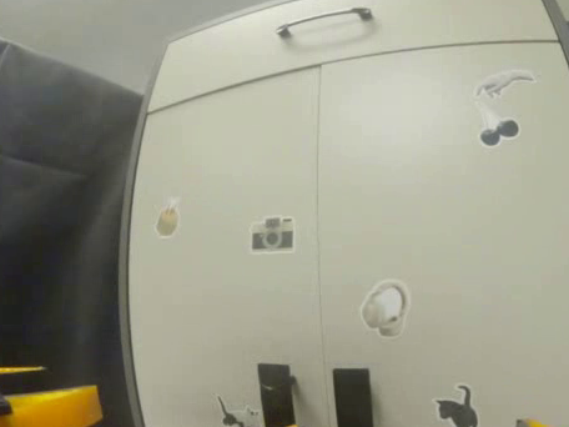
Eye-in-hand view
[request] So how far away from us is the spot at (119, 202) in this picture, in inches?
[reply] 32.7 in.
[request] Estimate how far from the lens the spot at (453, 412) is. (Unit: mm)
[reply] 277 mm.
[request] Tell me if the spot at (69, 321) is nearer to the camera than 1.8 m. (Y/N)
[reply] Y.
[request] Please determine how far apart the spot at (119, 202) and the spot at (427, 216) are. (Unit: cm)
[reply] 69.7 cm.
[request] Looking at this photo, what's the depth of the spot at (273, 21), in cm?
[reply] 49.2 cm.
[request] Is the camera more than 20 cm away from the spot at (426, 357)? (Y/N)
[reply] Y.
